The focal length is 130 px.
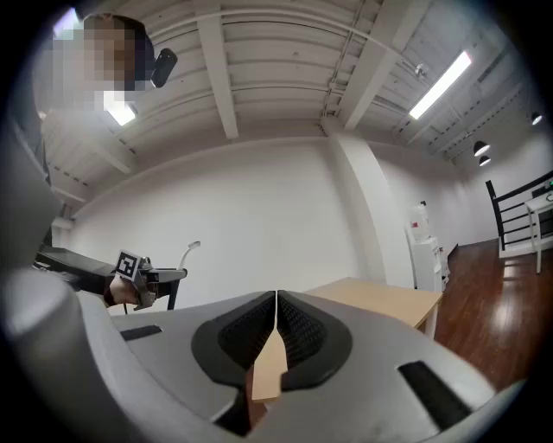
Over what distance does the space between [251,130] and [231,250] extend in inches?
63.19

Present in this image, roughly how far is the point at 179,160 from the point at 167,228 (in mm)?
914

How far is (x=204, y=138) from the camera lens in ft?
5.002

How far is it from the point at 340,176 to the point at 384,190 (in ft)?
2.044

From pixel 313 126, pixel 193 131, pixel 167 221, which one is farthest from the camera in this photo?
pixel 313 126

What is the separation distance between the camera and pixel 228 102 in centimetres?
101.0

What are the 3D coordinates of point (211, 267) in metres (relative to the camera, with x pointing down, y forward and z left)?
(0.478, 1.205, 0.674)

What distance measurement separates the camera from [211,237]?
127.8 cm

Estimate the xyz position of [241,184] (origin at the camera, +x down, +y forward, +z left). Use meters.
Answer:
(-0.418, 1.456, 0.417)

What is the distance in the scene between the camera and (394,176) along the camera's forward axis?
1.814 meters

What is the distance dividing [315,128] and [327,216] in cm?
143.7

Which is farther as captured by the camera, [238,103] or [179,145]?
[179,145]

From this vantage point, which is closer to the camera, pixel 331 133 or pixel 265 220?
pixel 265 220

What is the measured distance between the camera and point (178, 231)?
1.251 meters

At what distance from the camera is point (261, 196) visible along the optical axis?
56.88 inches

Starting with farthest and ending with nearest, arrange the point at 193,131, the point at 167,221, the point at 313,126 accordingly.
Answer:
the point at 313,126 → the point at 193,131 → the point at 167,221

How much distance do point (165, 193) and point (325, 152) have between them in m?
2.248

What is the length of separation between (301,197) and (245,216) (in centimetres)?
66.7

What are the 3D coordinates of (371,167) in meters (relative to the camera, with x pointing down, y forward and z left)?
(-0.713, 1.450, -1.261)

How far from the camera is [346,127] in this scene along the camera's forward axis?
5.150 ft

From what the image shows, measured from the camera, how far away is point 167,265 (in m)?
1.147

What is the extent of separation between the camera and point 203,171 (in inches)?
57.15
